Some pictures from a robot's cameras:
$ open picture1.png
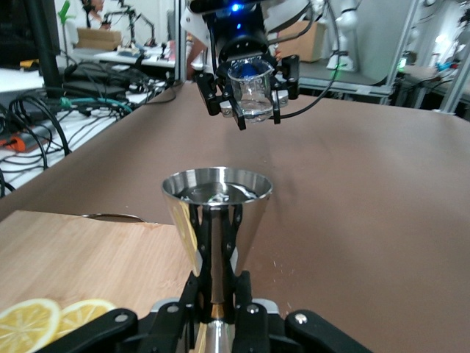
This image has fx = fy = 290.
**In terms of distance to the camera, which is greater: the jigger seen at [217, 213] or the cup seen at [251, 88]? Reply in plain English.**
Checking the jigger seen at [217, 213] against the cup seen at [251, 88], the farther from the camera turns out to be the cup.

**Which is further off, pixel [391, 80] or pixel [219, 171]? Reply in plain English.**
Depth comparison of pixel [391, 80] and pixel [219, 171]: the farther is pixel [391, 80].

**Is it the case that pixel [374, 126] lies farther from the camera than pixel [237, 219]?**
Yes.

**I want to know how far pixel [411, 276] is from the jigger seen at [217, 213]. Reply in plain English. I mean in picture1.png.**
Pixel [411, 276] and the jigger seen at [217, 213] sit about 339 mm from each other.

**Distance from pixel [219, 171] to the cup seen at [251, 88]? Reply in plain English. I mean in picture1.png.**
Straight-line distance, the cup seen at [251, 88] to pixel [219, 171]: 209 mm.

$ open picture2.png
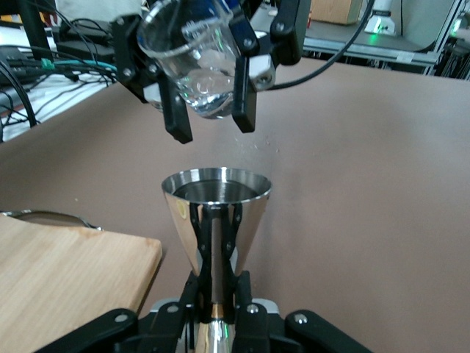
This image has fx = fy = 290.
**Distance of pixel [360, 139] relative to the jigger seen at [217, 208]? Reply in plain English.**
The estimated distance from pixel [360, 139] to the jigger seen at [217, 208] is 495 mm.

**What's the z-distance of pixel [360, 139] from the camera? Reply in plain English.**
Relative to the camera, pixel [360, 139] sits at a depth of 528 mm.

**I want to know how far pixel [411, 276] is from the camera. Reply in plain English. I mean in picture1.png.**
Pixel [411, 276] is at a depth of 342 mm.

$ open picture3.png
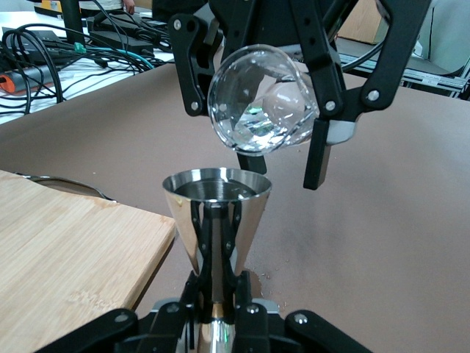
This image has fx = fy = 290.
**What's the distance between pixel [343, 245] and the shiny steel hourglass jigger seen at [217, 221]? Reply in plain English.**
The real-world distance between pixel [343, 245] and the shiny steel hourglass jigger seen at [217, 221] is approximately 223 mm.

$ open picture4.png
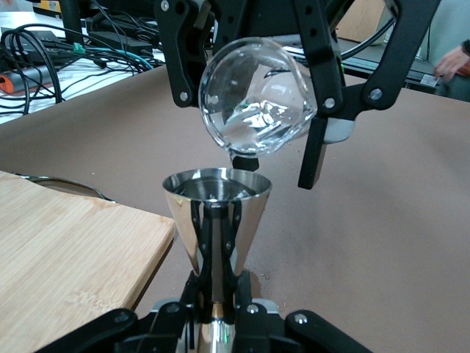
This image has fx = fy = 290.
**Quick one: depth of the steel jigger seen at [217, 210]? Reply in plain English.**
The steel jigger seen at [217, 210] is at a depth of 104 mm.

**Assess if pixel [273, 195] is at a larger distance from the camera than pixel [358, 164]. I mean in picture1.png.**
No.

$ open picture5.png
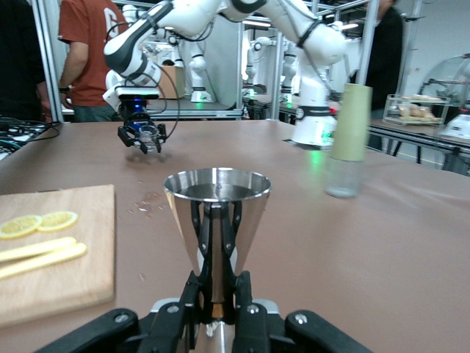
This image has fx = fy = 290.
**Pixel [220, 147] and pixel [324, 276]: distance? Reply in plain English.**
The distance separating pixel [220, 147] and pixel [324, 276] is roughly 725 mm.

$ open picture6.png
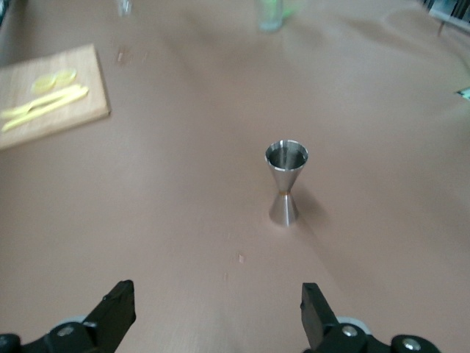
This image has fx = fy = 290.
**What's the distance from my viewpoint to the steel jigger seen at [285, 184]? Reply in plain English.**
The distance from the camera to the steel jigger seen at [285, 184] comes out to 341 mm.

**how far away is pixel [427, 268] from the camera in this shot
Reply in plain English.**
From the lens, pixel [427, 268] is about 329 mm away.

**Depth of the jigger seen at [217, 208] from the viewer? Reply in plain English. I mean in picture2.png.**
From where the picture was taken, the jigger seen at [217, 208] is about 102 mm away.

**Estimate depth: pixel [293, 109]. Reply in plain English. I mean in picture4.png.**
Along the camera's viewing axis, pixel [293, 109] is 151 mm out.

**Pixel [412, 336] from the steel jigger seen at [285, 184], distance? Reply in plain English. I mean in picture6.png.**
The estimated distance from the steel jigger seen at [285, 184] to pixel [412, 336] is 249 mm.

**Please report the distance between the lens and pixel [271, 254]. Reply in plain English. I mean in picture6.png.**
The camera sees pixel [271, 254] at a depth of 359 mm.

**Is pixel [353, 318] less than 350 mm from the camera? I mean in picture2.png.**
Yes.

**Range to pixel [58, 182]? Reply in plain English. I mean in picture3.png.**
The depth at pixel [58, 182] is 294 mm.

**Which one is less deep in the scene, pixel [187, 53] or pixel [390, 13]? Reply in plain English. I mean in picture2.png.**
Between pixel [187, 53] and pixel [390, 13], the one more in the foreground is pixel [187, 53].

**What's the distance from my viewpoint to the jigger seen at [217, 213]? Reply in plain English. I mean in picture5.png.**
The jigger seen at [217, 213] lies at roughly 106 mm from the camera.

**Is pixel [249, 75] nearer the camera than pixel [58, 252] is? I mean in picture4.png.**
Yes.

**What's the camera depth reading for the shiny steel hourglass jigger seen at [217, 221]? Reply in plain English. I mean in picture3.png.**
The range from the camera to the shiny steel hourglass jigger seen at [217, 221] is 106 mm.

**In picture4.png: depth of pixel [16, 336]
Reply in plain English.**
The range from the camera to pixel [16, 336] is 159 mm.

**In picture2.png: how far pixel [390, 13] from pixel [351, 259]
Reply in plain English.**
From pixel [390, 13] to pixel [351, 259] it is 2358 mm.

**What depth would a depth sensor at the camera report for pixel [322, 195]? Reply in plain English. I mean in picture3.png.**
The distance from the camera to pixel [322, 195] is 360 mm.

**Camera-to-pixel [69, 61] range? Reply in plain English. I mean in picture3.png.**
The distance from the camera to pixel [69, 61] is 608 mm.

